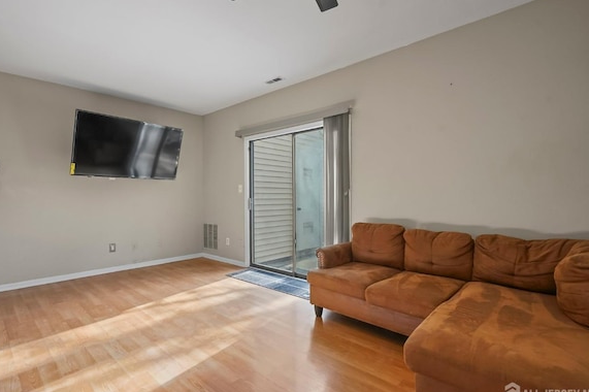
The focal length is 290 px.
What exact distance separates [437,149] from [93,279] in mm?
4786

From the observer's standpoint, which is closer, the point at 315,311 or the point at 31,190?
the point at 315,311

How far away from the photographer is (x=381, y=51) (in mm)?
3190

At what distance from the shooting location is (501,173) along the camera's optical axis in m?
2.57

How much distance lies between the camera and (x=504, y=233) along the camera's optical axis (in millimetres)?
2557

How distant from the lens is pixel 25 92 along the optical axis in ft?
11.9

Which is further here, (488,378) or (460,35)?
(460,35)

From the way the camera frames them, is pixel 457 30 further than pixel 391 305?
Yes

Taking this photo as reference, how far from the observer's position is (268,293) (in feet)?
11.5

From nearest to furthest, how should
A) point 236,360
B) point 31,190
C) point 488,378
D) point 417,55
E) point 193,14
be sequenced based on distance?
point 488,378 → point 236,360 → point 193,14 → point 417,55 → point 31,190

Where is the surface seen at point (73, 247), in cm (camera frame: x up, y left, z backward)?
(-74, 321, -401)

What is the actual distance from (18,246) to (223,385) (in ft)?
12.0

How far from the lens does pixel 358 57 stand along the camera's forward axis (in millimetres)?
3318

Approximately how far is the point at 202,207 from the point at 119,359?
12.3 feet

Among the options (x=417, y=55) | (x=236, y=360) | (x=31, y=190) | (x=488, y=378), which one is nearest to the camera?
(x=488, y=378)

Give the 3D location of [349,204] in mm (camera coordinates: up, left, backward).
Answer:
(-107, -655, -3496)

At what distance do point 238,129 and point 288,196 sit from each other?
58.0 inches

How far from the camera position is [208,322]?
2700 millimetres

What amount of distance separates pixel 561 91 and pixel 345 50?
6.27ft

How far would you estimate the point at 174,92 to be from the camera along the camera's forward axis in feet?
14.1

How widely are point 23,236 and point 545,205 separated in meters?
5.73

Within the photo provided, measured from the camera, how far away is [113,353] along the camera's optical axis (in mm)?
2143

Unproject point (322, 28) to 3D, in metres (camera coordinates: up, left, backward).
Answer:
(1.59, -0.26, -2.72)
